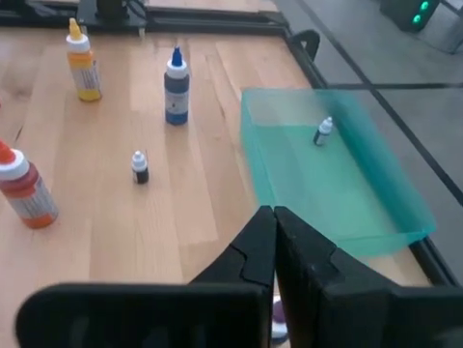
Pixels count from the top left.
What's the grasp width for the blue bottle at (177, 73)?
The blue bottle at (177, 73): about 0.033 m.

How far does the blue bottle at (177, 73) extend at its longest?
Roughly 0.112 m at its longest.

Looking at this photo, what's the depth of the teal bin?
That's 0.456 m.

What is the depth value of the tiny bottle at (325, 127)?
Estimated at 0.482 m.

